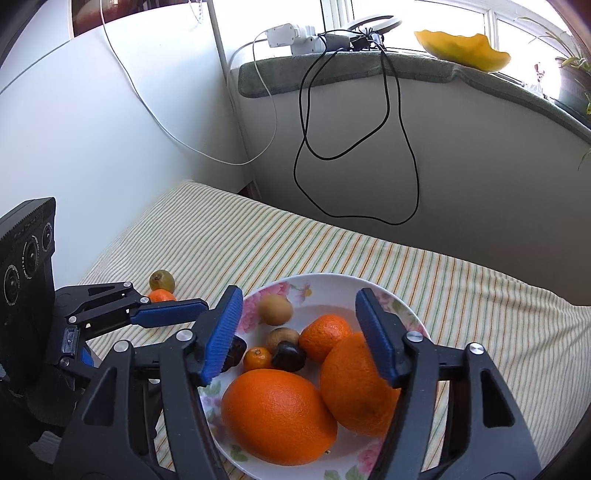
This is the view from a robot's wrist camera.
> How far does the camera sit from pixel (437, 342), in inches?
Roughly 6.1 inches.
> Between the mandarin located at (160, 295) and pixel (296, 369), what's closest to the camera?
The closer one is pixel (296, 369).
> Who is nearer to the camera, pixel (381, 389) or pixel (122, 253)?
The nearer one is pixel (381, 389).
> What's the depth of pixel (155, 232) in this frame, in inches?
Roughly 12.8 inches from the viewpoint.
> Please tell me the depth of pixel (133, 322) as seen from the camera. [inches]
That's 4.7 inches.
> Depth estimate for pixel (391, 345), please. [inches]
I'd estimate 2.7 inches.
